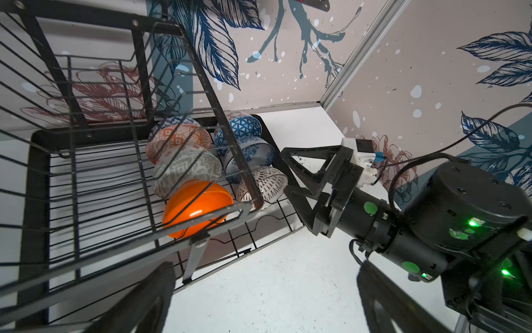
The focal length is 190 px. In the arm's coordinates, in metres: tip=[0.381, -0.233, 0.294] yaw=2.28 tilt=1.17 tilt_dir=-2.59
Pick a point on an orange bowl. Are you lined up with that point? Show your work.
Orange bowl: pixel (194, 186)
Where the gripper would land, going straight down: (201, 307)
Offset right in the image ≈ -0.048 m
Offset up in the image ≈ 0.137 m
Image right, in the arm's axes = (cos(yaw), sin(yaw)) = (cos(2.28), sin(2.28)) = (-0.651, 0.759)
Image up, in the arm's axes = (-sin(yaw), cos(yaw)) = (-0.759, -0.651)
Move = offset right × image right + offset up × image up = -0.048 × (-0.651, 0.759) + 0.137 × (-0.759, -0.651) = (-0.073, -0.126) m
Goal = tip + move = (0.381, -0.233) + (-0.073, -0.126) = (0.308, -0.359) m
Length of the move = √((-0.073)² + (-0.126)²) = 0.146 m
Lined up (within 0.02 m)? 0.146 ≥ 0.02, so no
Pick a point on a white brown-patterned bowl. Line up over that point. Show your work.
White brown-patterned bowl: pixel (272, 181)
Where the gripper would land, going straight down: (201, 307)
Offset right in the image ≈ 0.096 m
Offset up in the image ≈ 0.196 m
Image right, in the arm's axes = (cos(yaw), sin(yaw)) = (cos(2.28), sin(2.28)) = (-0.651, 0.759)
Image up, in the arm's axes = (-sin(yaw), cos(yaw)) = (-0.759, -0.651)
Move = offset right × image right + offset up × image up = 0.096 × (-0.651, 0.759) + 0.196 × (-0.759, -0.651) = (-0.211, -0.055) m
Goal = tip + move = (0.381, -0.233) + (-0.211, -0.055) = (0.170, -0.288) m
Length of the move = √((-0.211)² + (-0.055)²) = 0.218 m
Already lined up (within 0.02 m)? 0.218 ≥ 0.02, so no
